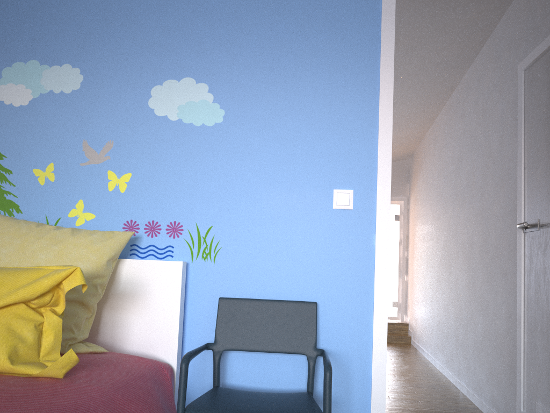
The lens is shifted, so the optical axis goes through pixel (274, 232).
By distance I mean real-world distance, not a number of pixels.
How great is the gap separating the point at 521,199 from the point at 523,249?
0.29m

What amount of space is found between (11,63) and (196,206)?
3.64 ft

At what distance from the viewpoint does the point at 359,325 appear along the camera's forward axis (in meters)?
1.88

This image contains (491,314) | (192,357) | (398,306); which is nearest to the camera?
(192,357)

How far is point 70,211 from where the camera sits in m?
2.08

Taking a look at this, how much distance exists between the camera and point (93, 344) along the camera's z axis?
174cm

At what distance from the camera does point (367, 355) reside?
187 centimetres

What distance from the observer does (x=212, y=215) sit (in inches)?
78.6

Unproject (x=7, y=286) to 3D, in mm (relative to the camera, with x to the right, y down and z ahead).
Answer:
(-782, 158, 1392)

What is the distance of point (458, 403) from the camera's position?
161 inches

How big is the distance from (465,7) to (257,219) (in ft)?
8.54

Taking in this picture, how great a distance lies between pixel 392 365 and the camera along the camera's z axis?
18.5 ft

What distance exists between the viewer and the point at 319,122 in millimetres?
1970

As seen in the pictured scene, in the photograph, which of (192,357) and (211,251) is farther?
(211,251)

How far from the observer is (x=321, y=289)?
1915 millimetres

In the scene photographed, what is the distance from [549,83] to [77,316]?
2.52 metres

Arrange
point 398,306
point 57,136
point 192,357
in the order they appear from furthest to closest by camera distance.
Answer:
1. point 398,306
2. point 57,136
3. point 192,357

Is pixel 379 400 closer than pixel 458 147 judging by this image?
Yes

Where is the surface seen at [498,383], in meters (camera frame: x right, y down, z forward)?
(1.66, 1.12, 3.53)

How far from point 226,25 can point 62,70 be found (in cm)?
77

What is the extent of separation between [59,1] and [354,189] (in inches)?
62.6

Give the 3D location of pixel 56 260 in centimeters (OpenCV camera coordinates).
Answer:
(-79, 10, 171)

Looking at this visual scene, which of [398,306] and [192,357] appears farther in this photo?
[398,306]
